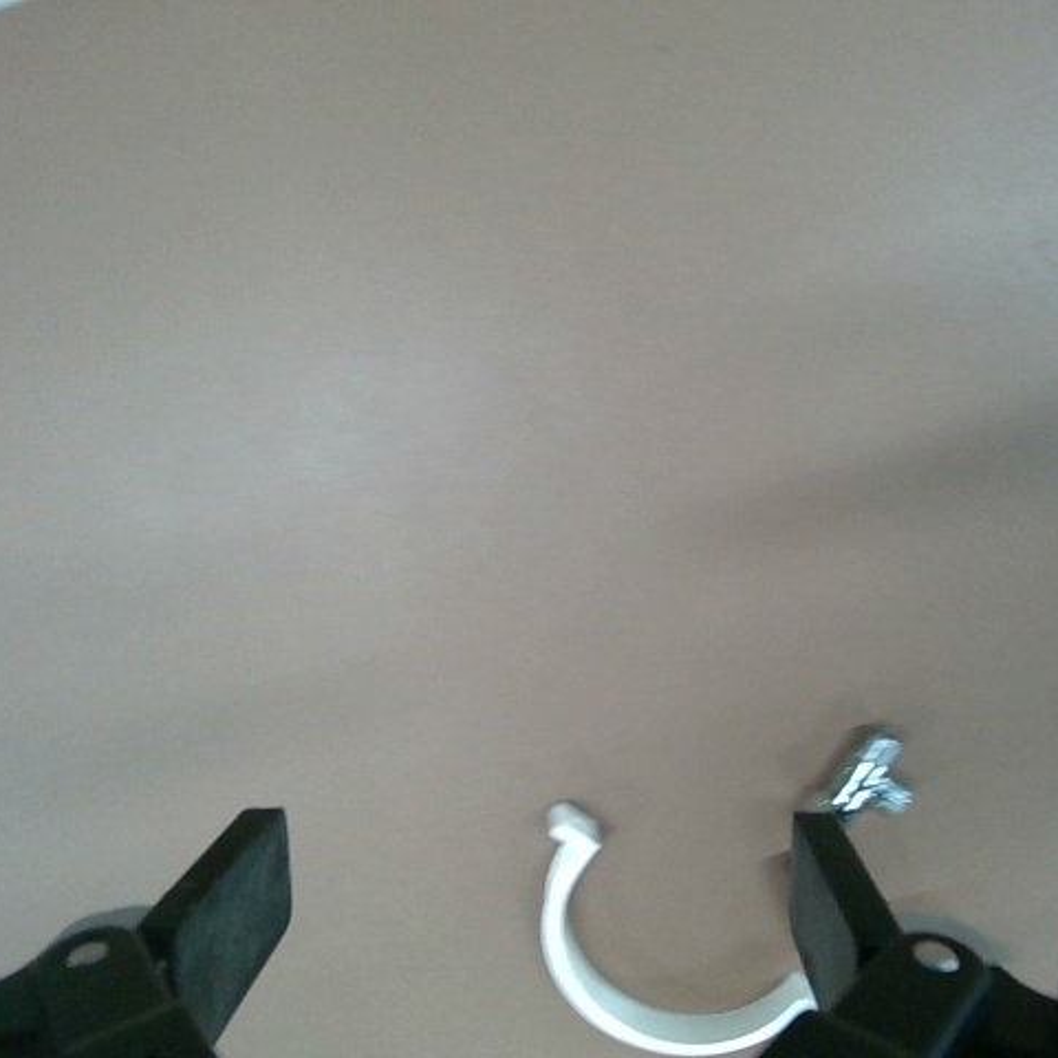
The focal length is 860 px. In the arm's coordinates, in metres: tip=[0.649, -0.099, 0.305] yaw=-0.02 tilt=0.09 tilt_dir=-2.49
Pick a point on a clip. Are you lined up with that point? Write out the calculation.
Clip: at (624, 1015)
Going straight down, the gripper lands at: (615, 570)
Error right in the image ≈ 0.001 m
Error up in the image ≈ -0.266 m
Image right, in the arm's axes = (cos(yaw), sin(yaw)) = (cos(-0.02), sin(-0.02)) = (1.000, -0.020)
Image up, in the arm's axes = (-sin(yaw), cos(yaw)) = (0.020, 1.000)
Move = error right · image right + error up · image up = 0.001 · (1.000, -0.020) + (-0.266) · (0.020, 1.000) = (-0.004, -0.266) m
Target = tip + move = (0.649, -0.099) + (-0.004, -0.266) = (0.645, -0.365) m
Distance to move = √((-0.004)² + (-0.266)²) = 0.266 m
Lined up (within 0.02 m)? 0.266 ≥ 0.02, so no
